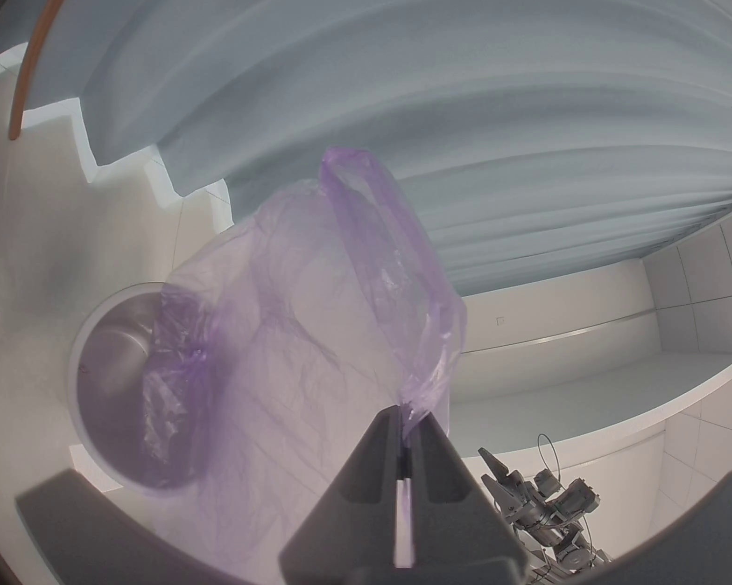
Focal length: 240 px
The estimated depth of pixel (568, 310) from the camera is 71in.
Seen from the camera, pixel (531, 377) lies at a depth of 76in.
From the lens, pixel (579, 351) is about 69in away.
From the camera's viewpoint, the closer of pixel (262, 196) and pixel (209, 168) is pixel (209, 168).
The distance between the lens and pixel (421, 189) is 23in.
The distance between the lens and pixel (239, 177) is 20in.
